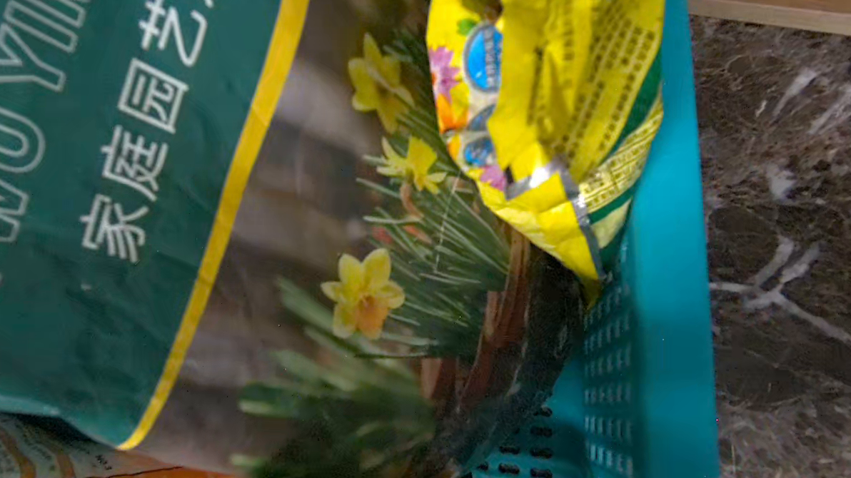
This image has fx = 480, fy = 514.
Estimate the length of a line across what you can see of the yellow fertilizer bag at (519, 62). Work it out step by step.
Real span ≈ 5.5 cm
Opposite edges: (430, 59), (661, 67)
Span in the image = sqrt((661 - 430)^2 + (67 - 59)^2) = 231 px
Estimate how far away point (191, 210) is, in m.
0.10
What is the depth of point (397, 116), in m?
0.12
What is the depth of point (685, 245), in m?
0.13
